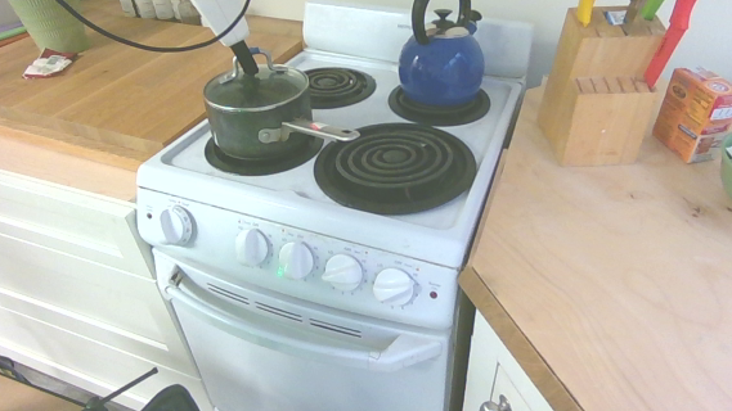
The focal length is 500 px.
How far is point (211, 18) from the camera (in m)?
0.58
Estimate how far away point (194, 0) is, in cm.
56.5
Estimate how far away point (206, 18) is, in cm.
57.7
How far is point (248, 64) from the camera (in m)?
0.72
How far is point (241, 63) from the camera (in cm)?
71.1
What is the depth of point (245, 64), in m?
0.72
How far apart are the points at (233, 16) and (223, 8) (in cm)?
1.4
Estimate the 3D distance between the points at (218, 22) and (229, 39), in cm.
2.4
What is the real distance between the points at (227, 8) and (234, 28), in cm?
2.6
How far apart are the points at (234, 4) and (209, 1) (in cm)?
2.8
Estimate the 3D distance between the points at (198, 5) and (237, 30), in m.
0.05
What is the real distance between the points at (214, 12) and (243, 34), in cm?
4.3
